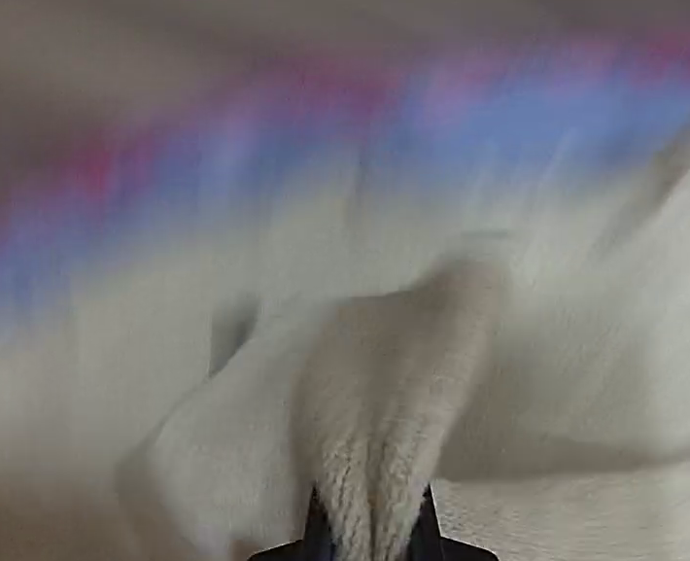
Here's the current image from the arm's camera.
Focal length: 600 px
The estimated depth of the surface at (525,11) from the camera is 0.266 m.
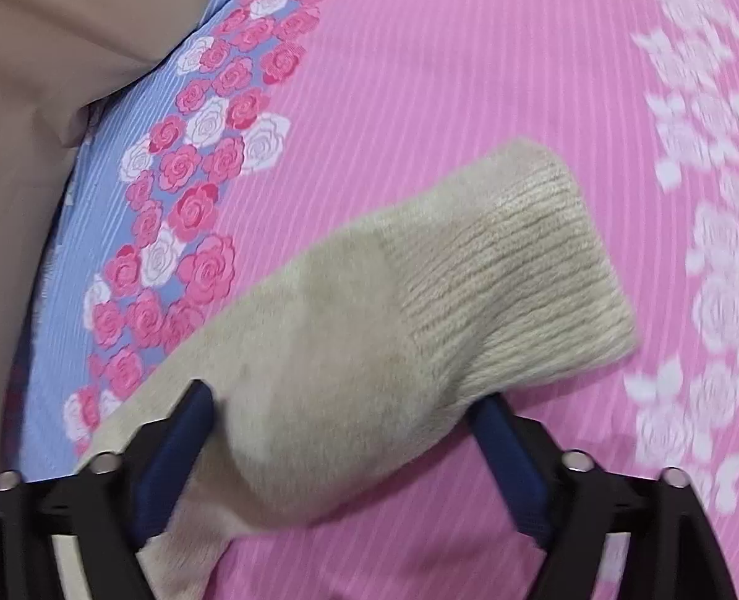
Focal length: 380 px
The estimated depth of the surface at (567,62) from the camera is 0.113 m.
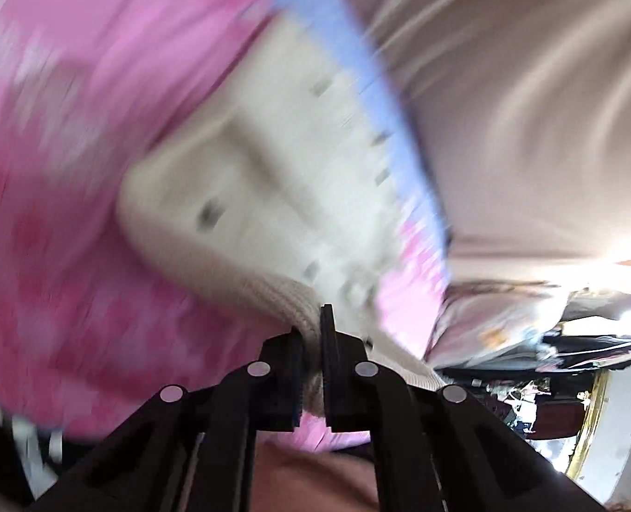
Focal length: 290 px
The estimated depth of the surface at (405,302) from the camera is 0.710 m.
